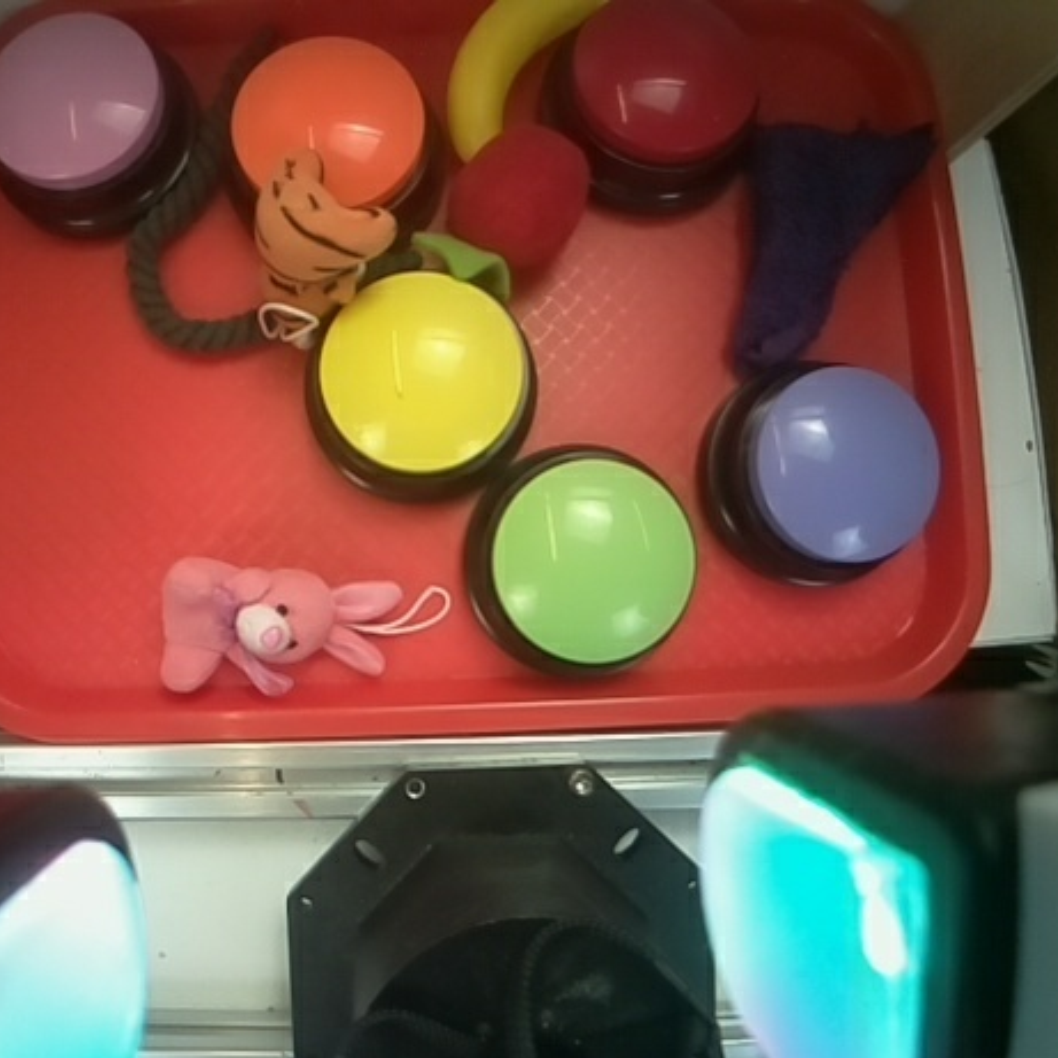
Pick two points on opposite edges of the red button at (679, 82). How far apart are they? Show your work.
True span ~ 6.8 cm
Edges: (574, 82), (756, 82)
Apparent span = 756 - 574 = 182 px
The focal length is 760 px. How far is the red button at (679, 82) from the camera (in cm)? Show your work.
Distance from the camera = focal length * true span / apparent span = 760 * 6.8 / 182 = 28.4 cm
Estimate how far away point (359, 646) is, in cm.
28.1
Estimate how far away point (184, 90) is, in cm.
29.2
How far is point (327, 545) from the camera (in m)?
0.291
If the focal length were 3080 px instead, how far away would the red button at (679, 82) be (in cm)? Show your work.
Distance from the camera = focal length * true span / apparent span = 3080 * 6.8 / 182 = 115.1 cm
